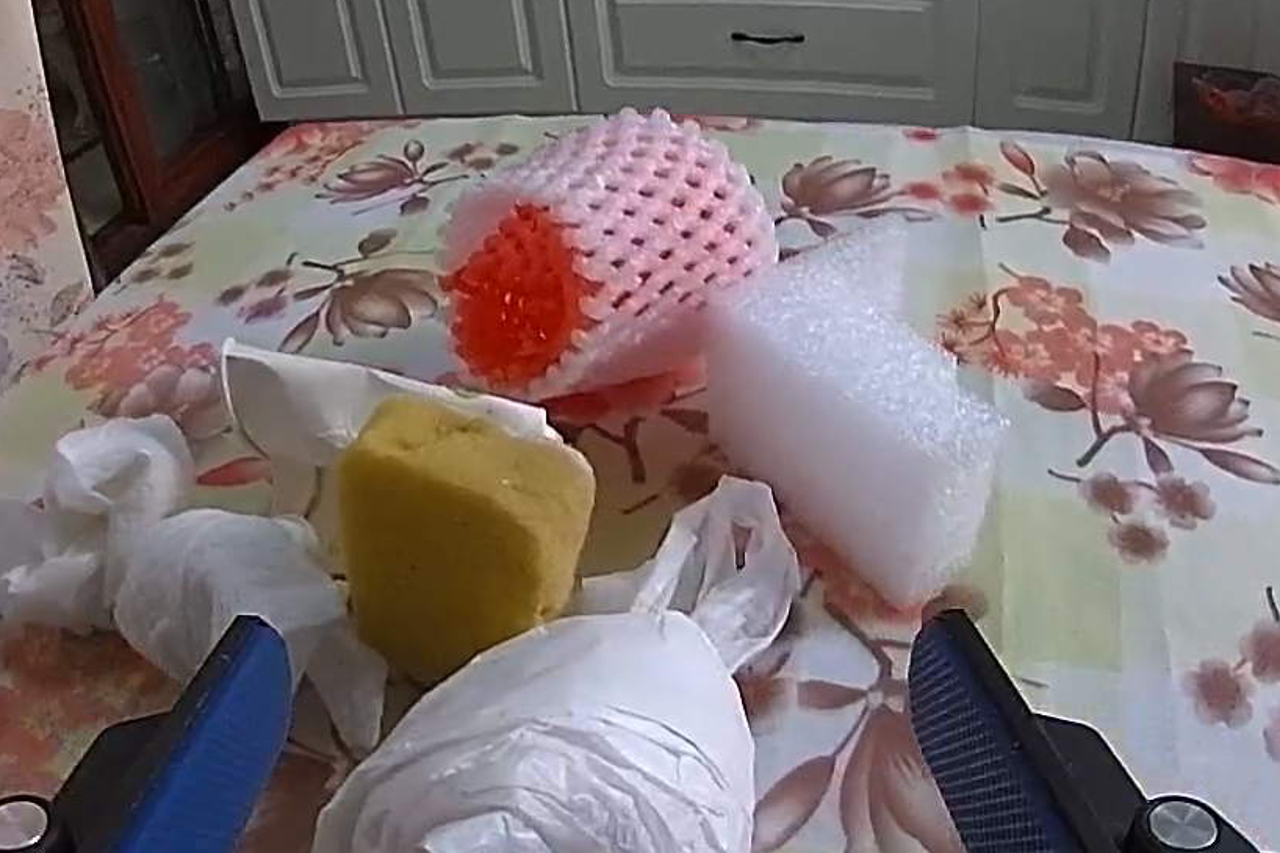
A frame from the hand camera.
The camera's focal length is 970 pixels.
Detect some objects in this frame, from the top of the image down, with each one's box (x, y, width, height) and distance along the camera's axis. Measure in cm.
1. white foam block: [703, 233, 303, 373], 20.9 cm
2. crumpled white paper: [221, 341, 341, 210], 23.1 cm
3. yellow sponge: [335, 396, 260, 288], 18.3 cm
4. crumpled white paper: [111, 509, 277, 247], 20.3 cm

